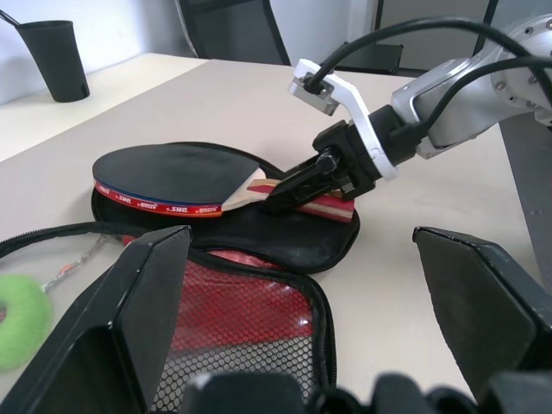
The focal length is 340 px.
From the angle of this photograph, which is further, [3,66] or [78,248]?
[3,66]

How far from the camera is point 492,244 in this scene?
2.95 inches

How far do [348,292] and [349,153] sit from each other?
107 mm

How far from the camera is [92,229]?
1.018 feet

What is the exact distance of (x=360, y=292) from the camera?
0.257 metres

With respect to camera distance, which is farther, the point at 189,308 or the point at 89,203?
the point at 89,203

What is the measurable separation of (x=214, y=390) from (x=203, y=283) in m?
0.218

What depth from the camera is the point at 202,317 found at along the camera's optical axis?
0.768 feet

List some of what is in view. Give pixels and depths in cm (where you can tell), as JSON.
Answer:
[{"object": "open black fabric case", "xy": [258, 237], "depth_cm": 29.5}, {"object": "round black-rubber table tennis paddle", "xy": [172, 172]}]

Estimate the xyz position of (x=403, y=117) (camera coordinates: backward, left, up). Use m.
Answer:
(-0.255, -0.095, 0.068)

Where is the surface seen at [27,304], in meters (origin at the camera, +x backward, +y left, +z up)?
(-0.239, 0.179, -0.070)

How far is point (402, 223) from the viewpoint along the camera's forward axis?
12.36 inches

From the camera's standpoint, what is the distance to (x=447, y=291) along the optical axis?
8.5 centimetres

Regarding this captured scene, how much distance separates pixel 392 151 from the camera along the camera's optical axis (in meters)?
0.258

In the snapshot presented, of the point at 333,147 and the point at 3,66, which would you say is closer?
the point at 333,147

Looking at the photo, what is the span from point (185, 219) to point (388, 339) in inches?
7.80

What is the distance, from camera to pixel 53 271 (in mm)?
284

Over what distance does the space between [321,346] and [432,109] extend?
18.1 centimetres
